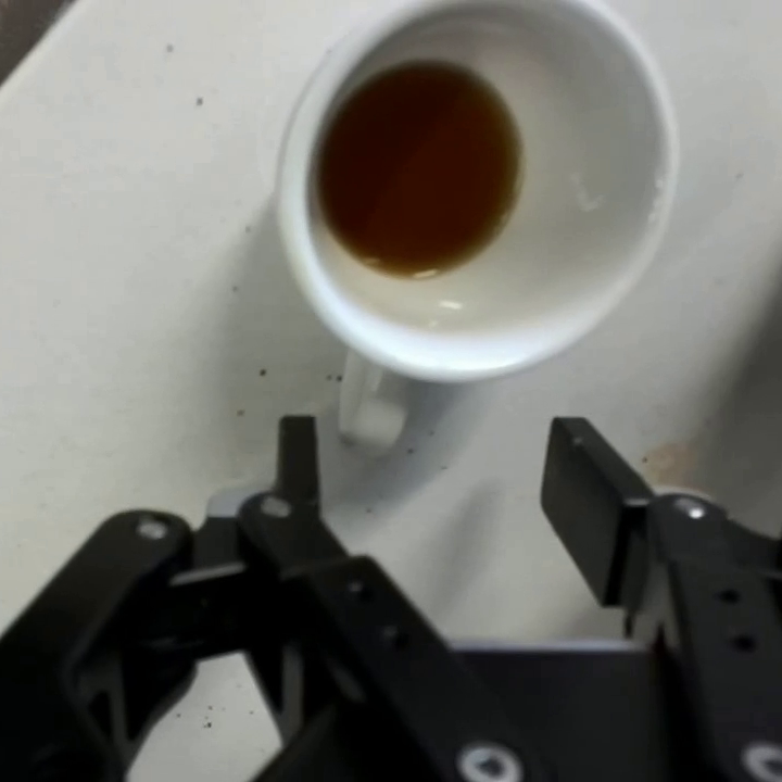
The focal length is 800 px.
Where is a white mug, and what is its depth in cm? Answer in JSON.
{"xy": [456, 327], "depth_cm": 14.5}
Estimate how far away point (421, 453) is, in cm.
19.3
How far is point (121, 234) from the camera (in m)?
0.167
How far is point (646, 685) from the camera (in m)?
0.090
